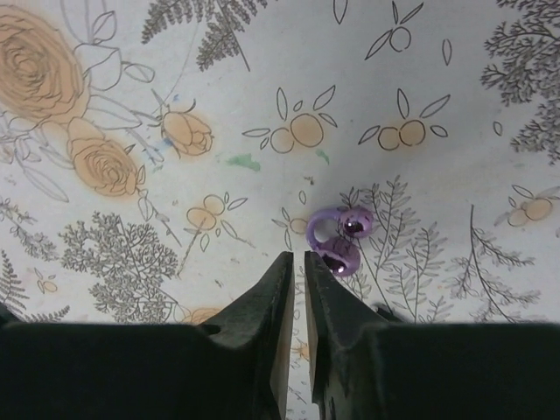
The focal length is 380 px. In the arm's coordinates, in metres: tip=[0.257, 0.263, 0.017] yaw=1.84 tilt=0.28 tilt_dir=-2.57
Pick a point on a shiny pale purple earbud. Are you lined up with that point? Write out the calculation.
Shiny pale purple earbud: at (337, 249)
Where the gripper would land: (302, 235)
Error right in the picture ≈ 0.016 m
Error up in the picture ≈ -0.002 m
Picture right, in the arm's axes = (cos(yaw), sin(yaw)) = (cos(1.84), sin(1.84)) = (-0.266, 0.964)
Picture up, in the arm's axes = (-sin(yaw), cos(yaw)) = (-0.964, -0.266)
Move = error right × picture right + error up × picture up = 0.016 × (-0.266, 0.964) + (-0.002) × (-0.964, -0.266) = (-0.002, 0.016) m
Target = tip + move = (0.257, 0.263) + (-0.002, 0.016) = (0.255, 0.279) m
Length of the move = √((-0.002)² + 0.016²) = 0.016 m
Lined up (within 0.02 m)? 0.016 < 0.02, so yes
